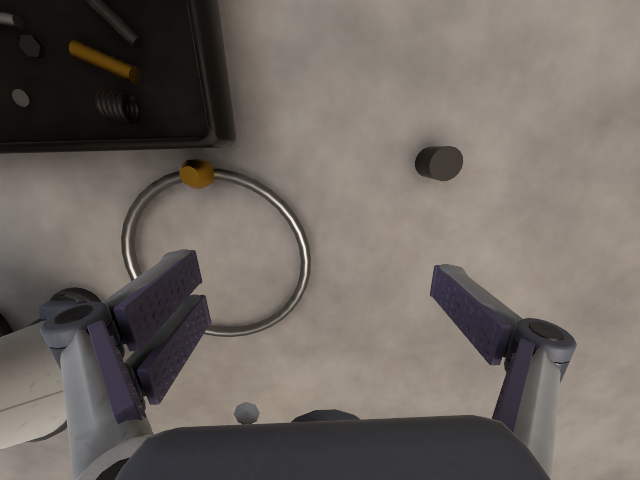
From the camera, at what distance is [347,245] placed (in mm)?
372

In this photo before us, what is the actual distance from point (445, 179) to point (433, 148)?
0.041m

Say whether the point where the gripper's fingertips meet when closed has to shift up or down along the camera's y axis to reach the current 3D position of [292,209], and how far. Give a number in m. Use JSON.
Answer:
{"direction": "up", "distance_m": 0.067}

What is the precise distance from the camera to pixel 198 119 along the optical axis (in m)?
0.298

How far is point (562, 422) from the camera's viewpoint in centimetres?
52.8

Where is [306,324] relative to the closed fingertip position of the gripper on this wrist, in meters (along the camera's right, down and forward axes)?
(-0.022, 0.122, 0.290)

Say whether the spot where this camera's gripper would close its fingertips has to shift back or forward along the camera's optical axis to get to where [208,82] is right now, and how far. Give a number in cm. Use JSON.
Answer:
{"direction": "forward", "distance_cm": 10.4}

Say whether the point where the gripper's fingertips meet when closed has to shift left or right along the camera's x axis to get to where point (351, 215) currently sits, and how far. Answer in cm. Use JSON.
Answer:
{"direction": "right", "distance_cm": 4.6}

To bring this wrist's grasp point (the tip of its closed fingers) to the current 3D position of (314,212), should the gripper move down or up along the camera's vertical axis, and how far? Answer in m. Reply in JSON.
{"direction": "up", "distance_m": 0.063}

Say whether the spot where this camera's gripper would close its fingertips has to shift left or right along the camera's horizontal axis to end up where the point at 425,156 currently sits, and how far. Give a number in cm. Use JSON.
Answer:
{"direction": "right", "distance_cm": 13.1}

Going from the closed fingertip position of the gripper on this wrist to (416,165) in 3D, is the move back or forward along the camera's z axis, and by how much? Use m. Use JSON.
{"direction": "forward", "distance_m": 0.197}

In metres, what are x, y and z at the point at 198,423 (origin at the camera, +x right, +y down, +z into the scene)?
(-0.248, 0.375, 0.502)

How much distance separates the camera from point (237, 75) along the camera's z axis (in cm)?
29.2

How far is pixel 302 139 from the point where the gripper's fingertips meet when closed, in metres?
0.243

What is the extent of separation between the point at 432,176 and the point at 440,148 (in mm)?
32

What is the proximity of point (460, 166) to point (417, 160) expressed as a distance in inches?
2.09

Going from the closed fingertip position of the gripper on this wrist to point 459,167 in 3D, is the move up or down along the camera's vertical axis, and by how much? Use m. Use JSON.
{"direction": "up", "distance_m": 0.109}

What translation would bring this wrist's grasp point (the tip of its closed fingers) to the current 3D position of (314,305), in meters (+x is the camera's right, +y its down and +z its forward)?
(-0.008, 0.086, 0.277)

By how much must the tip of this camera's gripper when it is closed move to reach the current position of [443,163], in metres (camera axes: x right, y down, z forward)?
(0.146, -0.113, 0.158)

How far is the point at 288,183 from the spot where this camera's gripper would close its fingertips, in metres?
0.234
